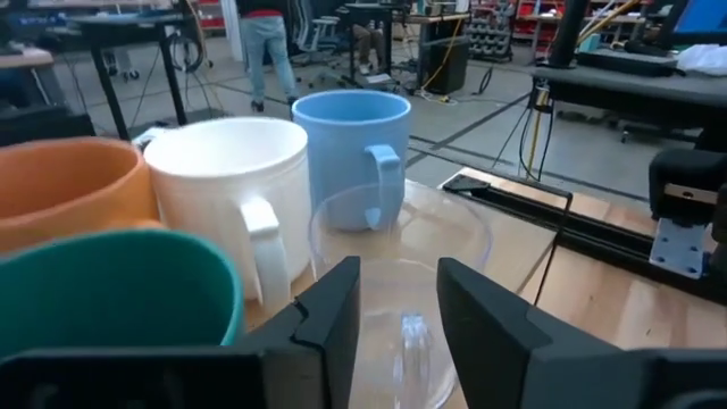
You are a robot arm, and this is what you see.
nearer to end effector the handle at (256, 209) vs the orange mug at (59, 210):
the handle
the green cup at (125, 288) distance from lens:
0.113 metres
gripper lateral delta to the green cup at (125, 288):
left 0.085 metres
